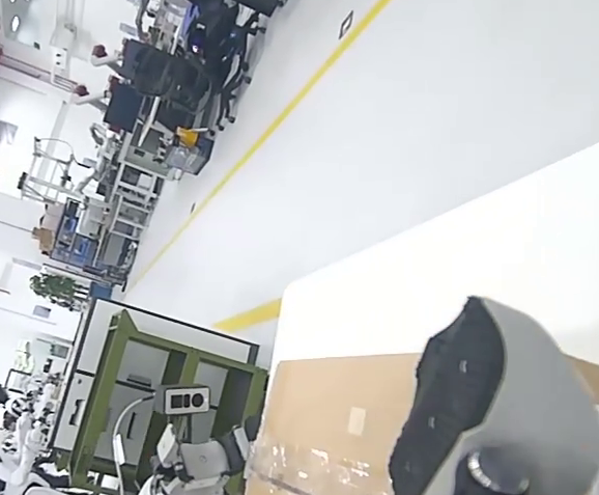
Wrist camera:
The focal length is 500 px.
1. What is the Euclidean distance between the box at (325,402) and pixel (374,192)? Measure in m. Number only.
1.695
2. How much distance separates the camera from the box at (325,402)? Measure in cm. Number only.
43.8
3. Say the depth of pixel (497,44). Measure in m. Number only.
1.736
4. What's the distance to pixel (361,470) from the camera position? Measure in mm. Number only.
362
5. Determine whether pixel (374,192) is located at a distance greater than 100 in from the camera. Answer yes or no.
No.
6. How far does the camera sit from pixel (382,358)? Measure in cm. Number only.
39.2
